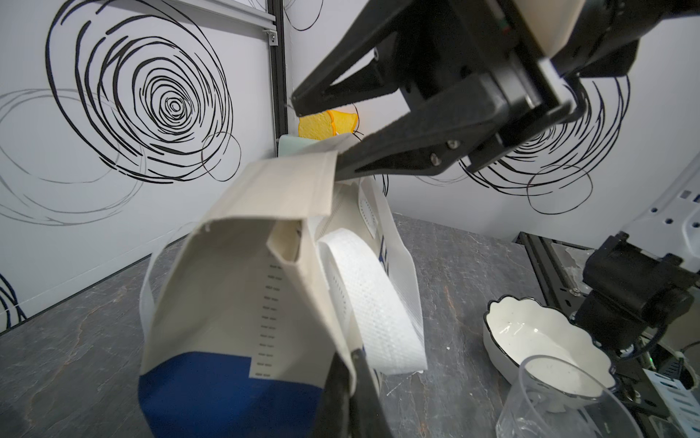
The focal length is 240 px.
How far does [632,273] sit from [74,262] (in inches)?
32.06

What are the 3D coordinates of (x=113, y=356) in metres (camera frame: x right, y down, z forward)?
(-0.293, 0.158, 0.304)

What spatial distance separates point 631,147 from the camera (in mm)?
498

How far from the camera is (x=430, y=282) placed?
460 mm

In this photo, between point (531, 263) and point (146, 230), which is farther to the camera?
point (531, 263)

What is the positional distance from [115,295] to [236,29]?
0.589 metres

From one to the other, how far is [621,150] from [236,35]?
0.891 meters

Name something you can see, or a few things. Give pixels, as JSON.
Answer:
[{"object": "takeout bag", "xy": [234, 288]}, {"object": "white handle strap", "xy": [364, 288]}]

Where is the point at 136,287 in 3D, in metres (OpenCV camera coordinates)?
(-0.348, 0.101, 0.401)

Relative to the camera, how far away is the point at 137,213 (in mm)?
477

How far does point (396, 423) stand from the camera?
265mm

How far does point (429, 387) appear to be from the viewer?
299 mm

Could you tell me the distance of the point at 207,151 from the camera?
1.942 feet

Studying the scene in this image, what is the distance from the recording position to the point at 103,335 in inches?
12.88

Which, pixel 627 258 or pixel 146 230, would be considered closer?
pixel 627 258

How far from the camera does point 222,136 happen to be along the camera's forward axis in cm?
62.1

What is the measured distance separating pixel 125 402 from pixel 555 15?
0.444m

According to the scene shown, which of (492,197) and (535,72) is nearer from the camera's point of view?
(535,72)
